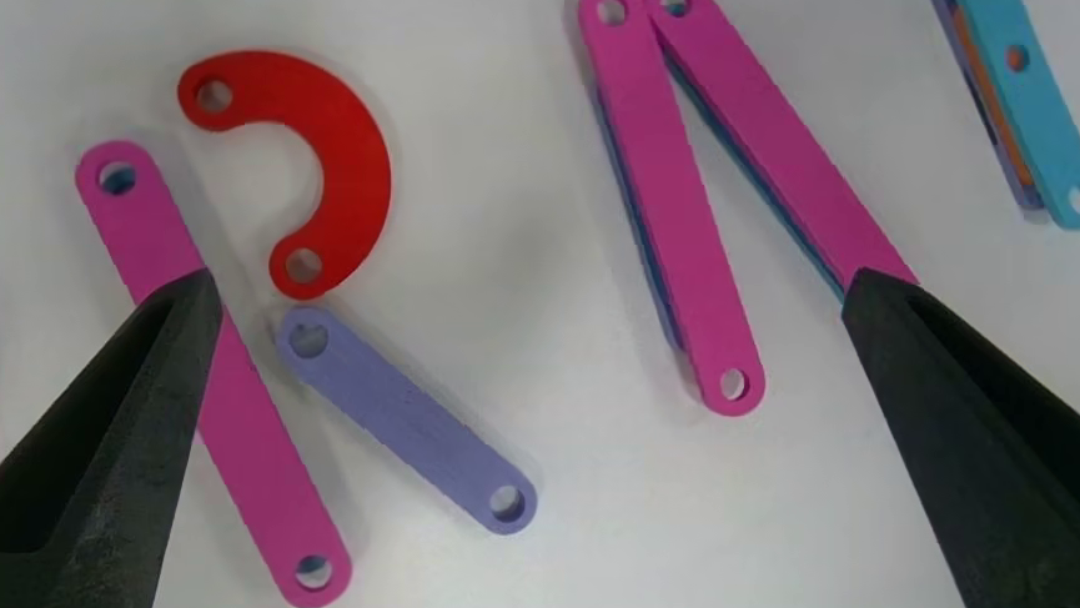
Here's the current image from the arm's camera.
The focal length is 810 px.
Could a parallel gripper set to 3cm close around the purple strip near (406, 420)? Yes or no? yes
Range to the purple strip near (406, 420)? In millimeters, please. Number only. 220
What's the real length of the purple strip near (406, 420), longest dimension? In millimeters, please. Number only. 87
